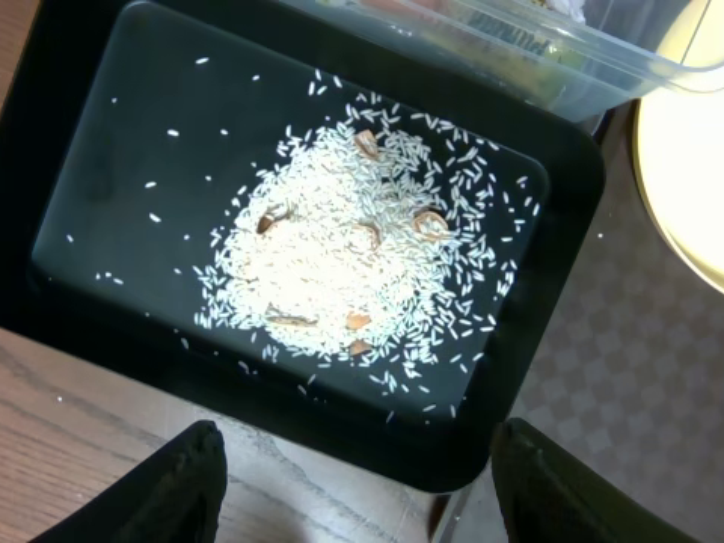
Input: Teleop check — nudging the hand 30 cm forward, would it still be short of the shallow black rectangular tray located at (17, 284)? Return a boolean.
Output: False
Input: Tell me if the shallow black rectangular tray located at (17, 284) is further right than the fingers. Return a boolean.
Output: False
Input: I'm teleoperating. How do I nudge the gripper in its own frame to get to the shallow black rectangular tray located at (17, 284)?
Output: Left by 17.9 cm, down by 4.7 cm and forward by 15.8 cm
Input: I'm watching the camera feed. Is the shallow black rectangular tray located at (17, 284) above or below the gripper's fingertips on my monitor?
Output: Above
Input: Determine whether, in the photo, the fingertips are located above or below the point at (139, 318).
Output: Below
